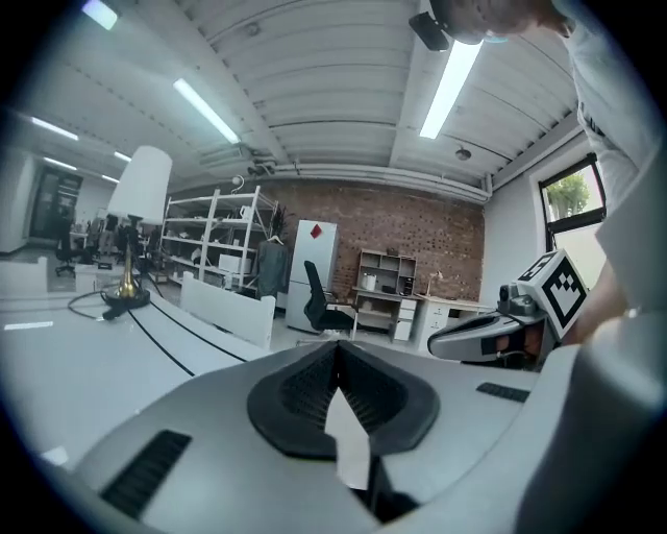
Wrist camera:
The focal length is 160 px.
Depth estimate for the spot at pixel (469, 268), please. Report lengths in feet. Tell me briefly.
Approximately 7.4 feet.

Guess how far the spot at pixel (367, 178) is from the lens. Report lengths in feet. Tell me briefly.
That's 8.0 feet.

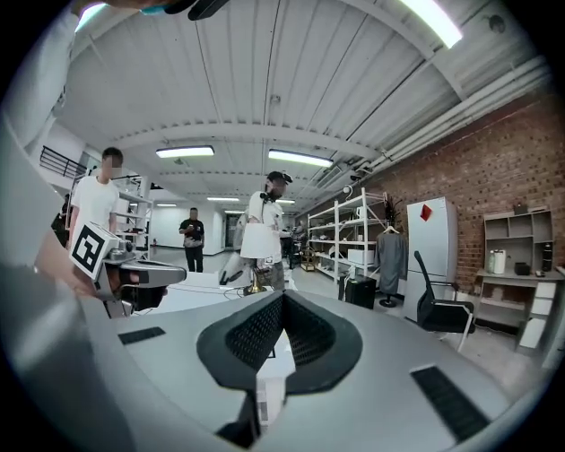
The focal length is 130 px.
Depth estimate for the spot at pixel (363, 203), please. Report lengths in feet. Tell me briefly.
Approximately 7.1 feet.

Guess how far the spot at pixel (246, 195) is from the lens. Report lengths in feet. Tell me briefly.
That's 17.5 feet.

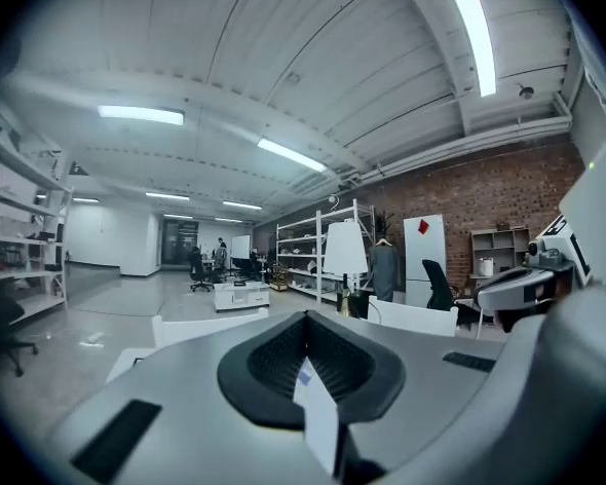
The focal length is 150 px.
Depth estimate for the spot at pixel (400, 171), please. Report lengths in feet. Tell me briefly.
Approximately 7.6 feet.

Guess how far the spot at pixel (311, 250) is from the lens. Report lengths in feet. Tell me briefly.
That's 14.5 feet.

